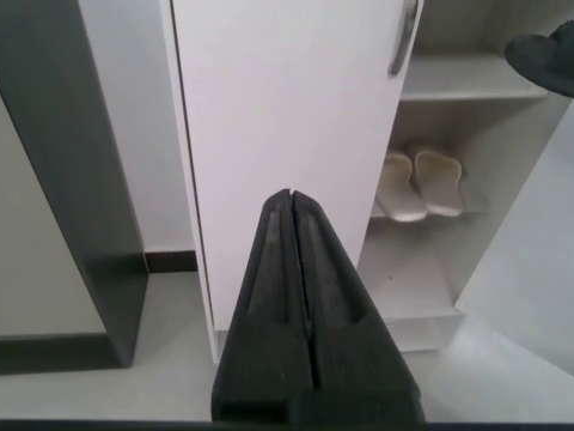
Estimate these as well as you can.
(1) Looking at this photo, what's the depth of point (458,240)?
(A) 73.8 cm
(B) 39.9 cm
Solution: (A) 73.8 cm
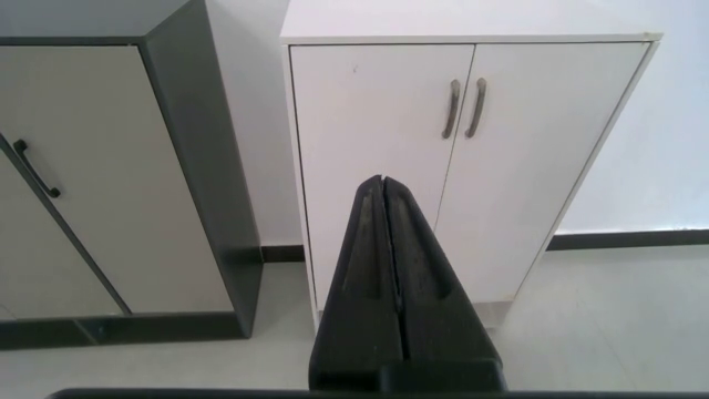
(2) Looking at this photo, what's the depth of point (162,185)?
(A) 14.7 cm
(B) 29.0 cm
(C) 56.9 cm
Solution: (C) 56.9 cm
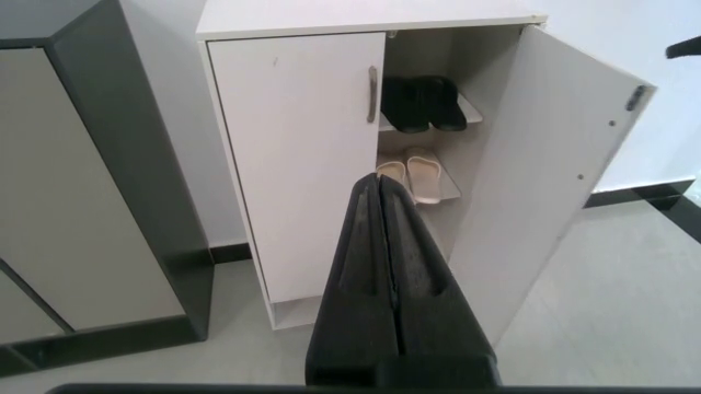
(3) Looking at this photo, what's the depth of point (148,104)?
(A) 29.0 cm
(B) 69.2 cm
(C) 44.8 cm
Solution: (B) 69.2 cm
